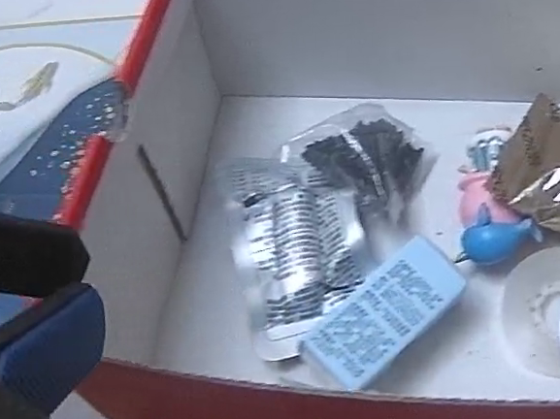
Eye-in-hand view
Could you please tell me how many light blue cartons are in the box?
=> There is one light blue carton in the box.
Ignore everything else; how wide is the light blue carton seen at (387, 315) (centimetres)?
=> 3.1 centimetres.
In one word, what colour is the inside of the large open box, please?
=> White
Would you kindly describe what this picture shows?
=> The picture shows an open box with a white interior holding shiny packets, a small carton and some little colourful items, with part of a gripper at the left edge.
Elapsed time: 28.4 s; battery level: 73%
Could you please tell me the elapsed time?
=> The elapsed time is 28.4 s.
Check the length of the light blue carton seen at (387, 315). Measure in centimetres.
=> 6.8 centimetres.
